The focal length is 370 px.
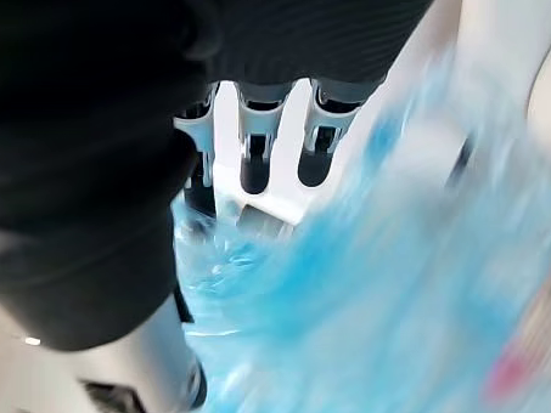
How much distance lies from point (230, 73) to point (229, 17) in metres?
0.016

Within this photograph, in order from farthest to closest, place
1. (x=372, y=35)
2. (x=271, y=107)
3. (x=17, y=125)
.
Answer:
1. (x=271, y=107)
2. (x=372, y=35)
3. (x=17, y=125)

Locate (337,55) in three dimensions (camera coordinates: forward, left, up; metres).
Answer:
(0.070, -0.011, 0.028)

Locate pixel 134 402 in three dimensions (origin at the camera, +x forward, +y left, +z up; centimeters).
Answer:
(7.5, 3.0, -4.2)

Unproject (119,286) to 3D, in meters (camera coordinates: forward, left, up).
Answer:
(0.064, 0.028, -0.015)

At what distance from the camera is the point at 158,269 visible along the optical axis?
0.232 feet

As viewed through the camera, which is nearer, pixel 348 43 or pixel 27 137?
pixel 27 137

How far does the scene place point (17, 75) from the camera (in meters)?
0.037

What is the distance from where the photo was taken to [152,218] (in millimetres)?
63

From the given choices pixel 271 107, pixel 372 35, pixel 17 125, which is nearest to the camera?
pixel 17 125

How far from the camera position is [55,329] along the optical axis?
6.3 centimetres

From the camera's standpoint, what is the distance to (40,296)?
0.056 m

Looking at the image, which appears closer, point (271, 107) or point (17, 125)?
point (17, 125)

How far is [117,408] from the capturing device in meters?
0.075

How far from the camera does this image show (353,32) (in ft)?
0.211

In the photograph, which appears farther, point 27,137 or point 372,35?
point 372,35

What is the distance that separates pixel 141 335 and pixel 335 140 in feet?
0.371

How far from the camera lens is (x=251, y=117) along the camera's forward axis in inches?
5.11

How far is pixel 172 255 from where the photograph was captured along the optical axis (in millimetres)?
75
